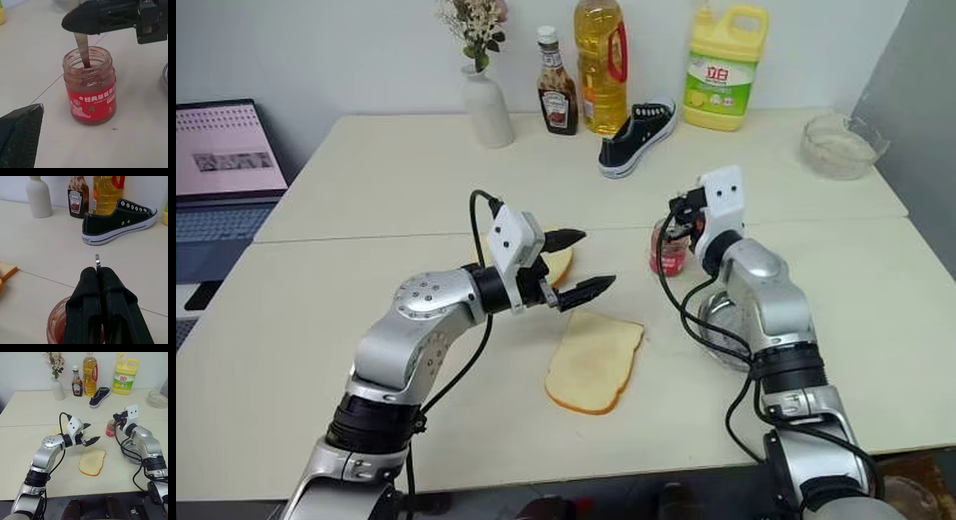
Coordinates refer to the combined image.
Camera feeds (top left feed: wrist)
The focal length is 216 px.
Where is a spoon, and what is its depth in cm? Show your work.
Position in the image: (82, 50)
Edges: (80, 33), (84, 67)
Apparent span = sqrt((84 - 80)**2 + (67 - 33)**2) = 34 px
Real span ~ 3.6 cm
Depth = focal length * real span / apparent span = 216 * 3.6 / 34 = 22.9 cm
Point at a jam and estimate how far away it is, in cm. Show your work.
Position in the image: (89, 85)
Edges: (66, 90), (115, 82)
Apparent span = sqrt((115 - 66)**2 + (90 - 82)**2) = 50 px
Real span ~ 5.3 cm
Depth = focal length * real span / apparent span = 216 * 5.3 / 50 = 22.9 cm
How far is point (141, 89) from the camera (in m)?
0.312
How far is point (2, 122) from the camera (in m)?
0.075
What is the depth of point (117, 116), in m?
0.272
